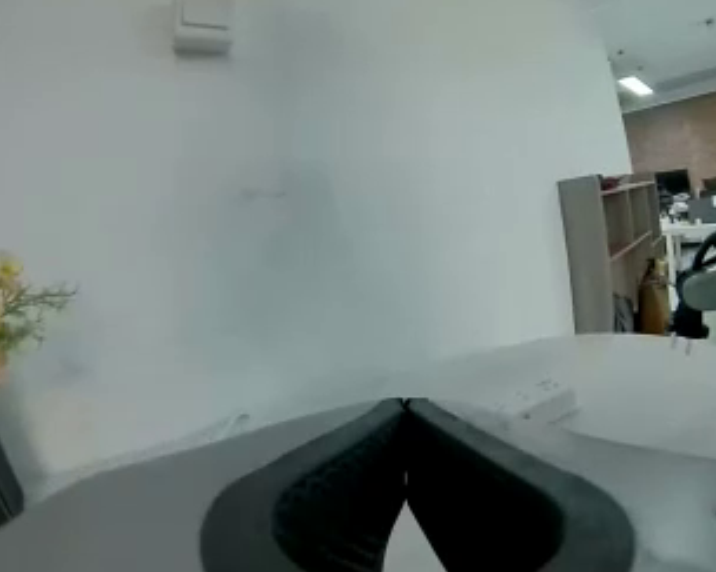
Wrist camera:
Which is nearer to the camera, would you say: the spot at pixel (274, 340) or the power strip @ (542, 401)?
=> The power strip @ (542, 401)
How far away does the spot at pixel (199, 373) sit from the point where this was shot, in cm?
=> 50.0 centimetres
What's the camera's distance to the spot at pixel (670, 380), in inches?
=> 14.0 inches
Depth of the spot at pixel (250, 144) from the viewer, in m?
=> 0.515 metres
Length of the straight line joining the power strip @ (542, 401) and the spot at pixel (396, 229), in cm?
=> 41.3 centimetres
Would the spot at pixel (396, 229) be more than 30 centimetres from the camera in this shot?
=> Yes
